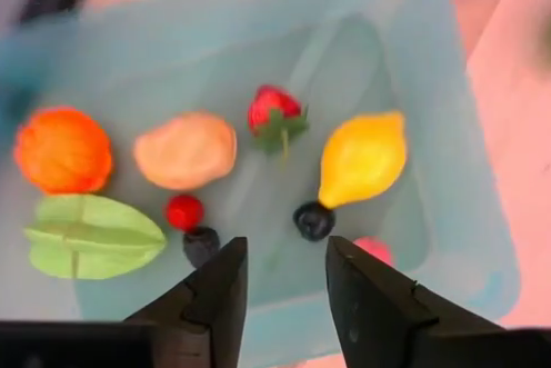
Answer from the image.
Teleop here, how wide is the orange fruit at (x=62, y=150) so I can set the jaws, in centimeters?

about 5.3cm

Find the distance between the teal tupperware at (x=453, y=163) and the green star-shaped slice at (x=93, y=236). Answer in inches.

about 8.5in

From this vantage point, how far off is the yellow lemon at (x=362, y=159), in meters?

about 0.182m

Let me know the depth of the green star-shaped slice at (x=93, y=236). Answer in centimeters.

about 19.6cm

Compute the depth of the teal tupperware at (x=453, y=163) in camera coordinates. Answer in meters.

about 0.222m

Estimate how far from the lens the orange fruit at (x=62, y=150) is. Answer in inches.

about 7.8in

